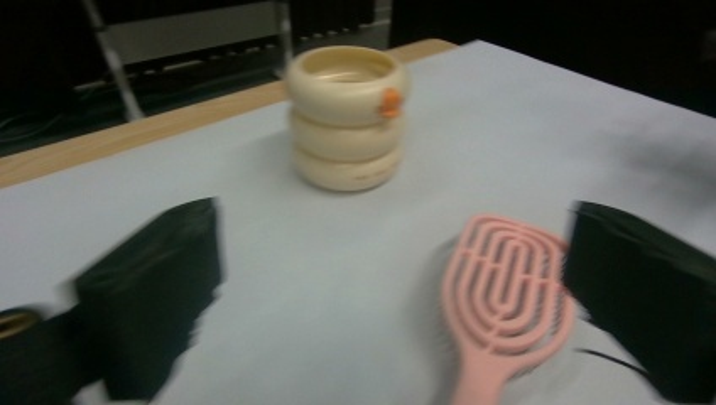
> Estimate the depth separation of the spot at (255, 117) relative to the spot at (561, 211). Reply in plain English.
It's 10.4 cm deeper.
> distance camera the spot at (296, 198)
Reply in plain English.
I'd say 32.1 cm.
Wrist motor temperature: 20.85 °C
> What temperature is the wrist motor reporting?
The wrist motor is reporting 20.85 °C.
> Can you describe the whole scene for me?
A pink hairbrush with an openwork oval head and a cream, ring-shaped container with a small orange detail sit on a pale tabletop with a light wood edge. Two dark gripper fingers reach in from the left and right sides. The background beyond the table is mostly dark.
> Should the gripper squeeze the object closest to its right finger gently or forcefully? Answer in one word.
Gently
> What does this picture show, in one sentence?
It shows a pink hairbrush and a cream ridged container on a pale table, seen between two dark gripper fingers.
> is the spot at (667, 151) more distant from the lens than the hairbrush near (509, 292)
Yes.
